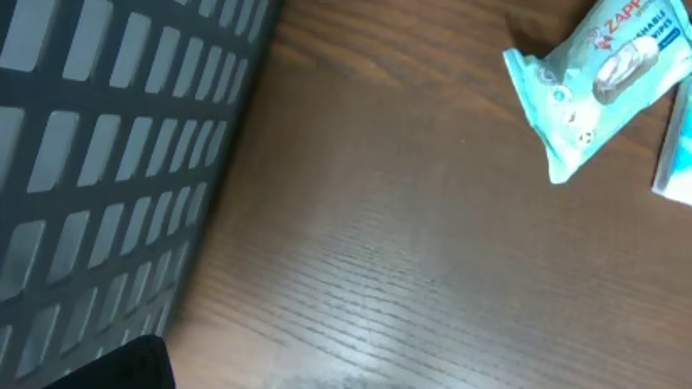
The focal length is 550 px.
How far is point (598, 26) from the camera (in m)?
0.300
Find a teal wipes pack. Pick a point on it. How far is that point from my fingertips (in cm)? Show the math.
Where the fingertips would meet: at (422, 367), depth ≈ 9.5 cm
Teal wipes pack: at (635, 47), depth ≈ 29.6 cm
Ahead = object depth - fingertip depth = 29.6 - 9.5 = 20.1 cm
Right of the fingertips ≈ 11.3 cm
Down from the fingertips ≈ -10.2 cm
Distance = sqrt(ahead^2 + right^2 + down^2) = sqrt(20.1^2 + 11.3^2 + (-10.2)^2) = 25.2 cm
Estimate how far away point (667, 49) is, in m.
0.296
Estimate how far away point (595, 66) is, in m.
0.296
